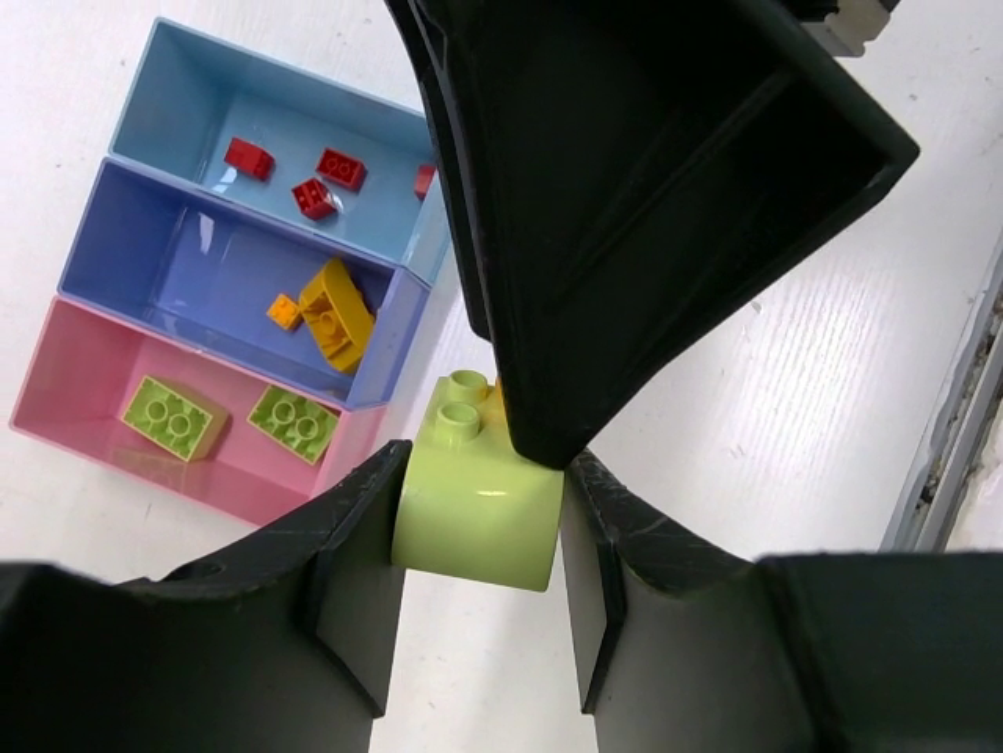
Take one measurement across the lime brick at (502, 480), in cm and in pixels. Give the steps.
Physical size ≈ 3.0 cm
Opposite edges: (408, 463), (561, 492)
Size in the image = √((561 - 408)² + (492 - 463)²) = 156 px
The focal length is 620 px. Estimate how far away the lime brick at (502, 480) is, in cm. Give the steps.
Distance from the camera = focal length · physical size / size in the image = 620 · 3.0 / 156 = 11.9 cm
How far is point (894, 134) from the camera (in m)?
0.082
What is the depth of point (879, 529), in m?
0.354
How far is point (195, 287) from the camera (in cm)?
37.3
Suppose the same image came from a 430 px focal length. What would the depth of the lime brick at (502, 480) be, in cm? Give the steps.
Distance from the camera = focal length · physical size / size in the image = 430 · 3.0 / 156 = 8.3 cm
